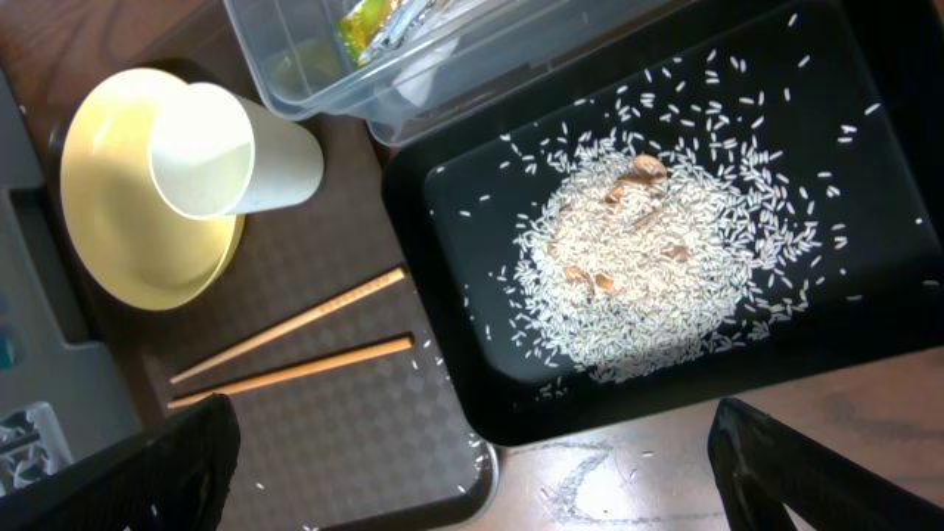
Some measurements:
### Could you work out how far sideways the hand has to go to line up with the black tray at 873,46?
Around 198 mm to the right.

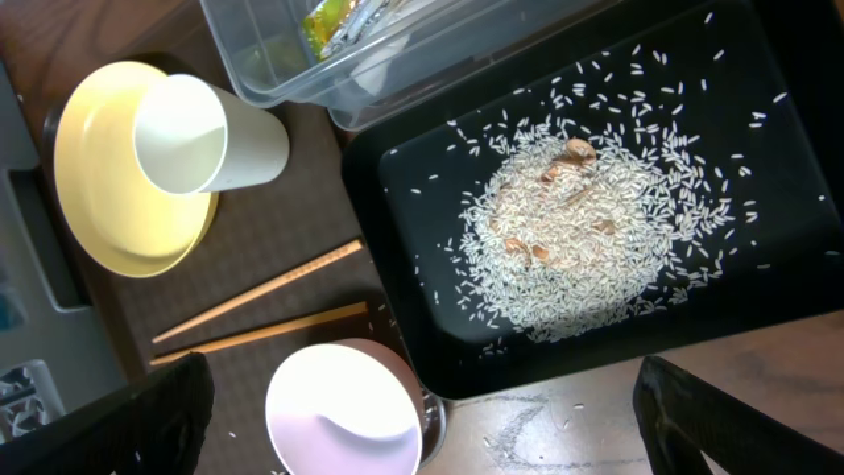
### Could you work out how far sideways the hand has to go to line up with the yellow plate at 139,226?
Around 259 mm to the left.

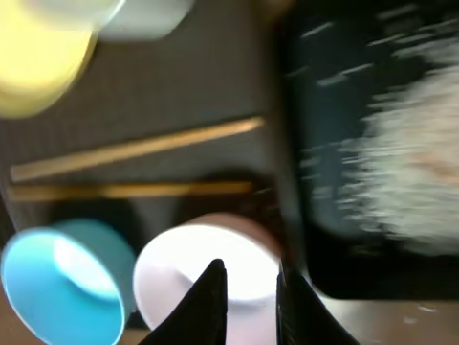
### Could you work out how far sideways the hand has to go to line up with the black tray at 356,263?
Around 81 mm to the right.

